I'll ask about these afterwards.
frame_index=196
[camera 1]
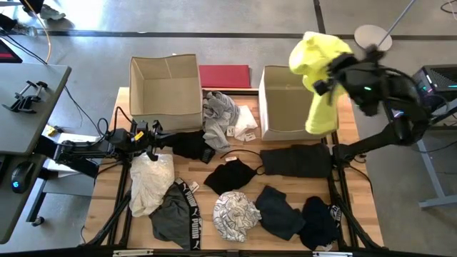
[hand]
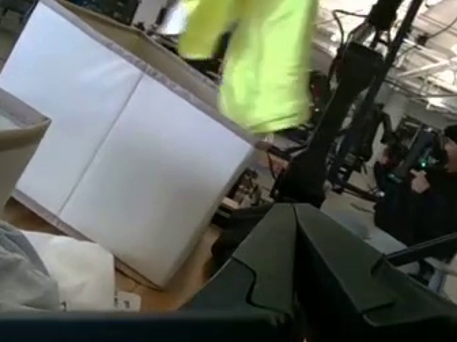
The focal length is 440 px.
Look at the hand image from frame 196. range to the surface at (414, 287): 65 millimetres
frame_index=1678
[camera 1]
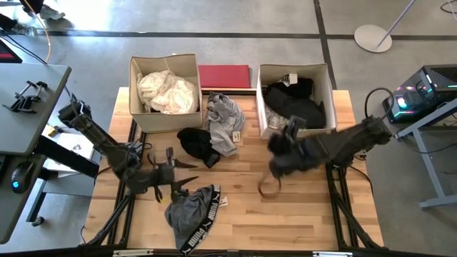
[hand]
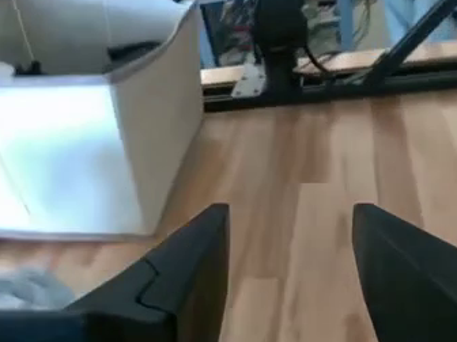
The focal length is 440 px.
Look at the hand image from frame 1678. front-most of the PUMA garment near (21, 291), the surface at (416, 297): The surface at (416, 297)
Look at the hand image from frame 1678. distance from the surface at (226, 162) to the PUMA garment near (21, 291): 300 millimetres
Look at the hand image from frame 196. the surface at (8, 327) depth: 36 millimetres
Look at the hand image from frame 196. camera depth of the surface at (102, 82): 478 millimetres
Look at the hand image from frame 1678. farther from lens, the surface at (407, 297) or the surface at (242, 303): The surface at (242, 303)
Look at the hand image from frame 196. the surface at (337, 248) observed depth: 78 millimetres
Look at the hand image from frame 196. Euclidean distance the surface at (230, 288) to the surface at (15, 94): 509 millimetres
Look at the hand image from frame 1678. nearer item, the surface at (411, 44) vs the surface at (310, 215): The surface at (310, 215)
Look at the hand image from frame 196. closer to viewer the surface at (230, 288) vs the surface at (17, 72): The surface at (230, 288)
